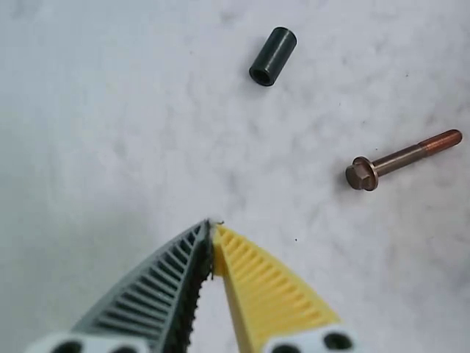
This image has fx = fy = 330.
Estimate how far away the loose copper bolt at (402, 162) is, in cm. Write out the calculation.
True span ≈ 5.6 cm
Edges: (347, 179), (443, 150)
Apparent span = √((443 − 347)² + (179 − 150)²) = 100 px
Depth = focal length × true span ÷ apparent span = 330 × 5.6 ÷ 100 = 18.5 cm
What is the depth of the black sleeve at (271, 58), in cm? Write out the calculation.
True span ≈ 3.5 cm
Edges: (257, 83), (289, 29)
Apparent span = √((289 − 257)² + (83 − 29)²) = 63 px
Depth = focal length × true span ÷ apparent span = 330 × 3.5 ÷ 63 = 18.3 cm
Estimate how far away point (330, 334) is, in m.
0.075
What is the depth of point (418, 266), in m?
0.175
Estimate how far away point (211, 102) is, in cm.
19.5
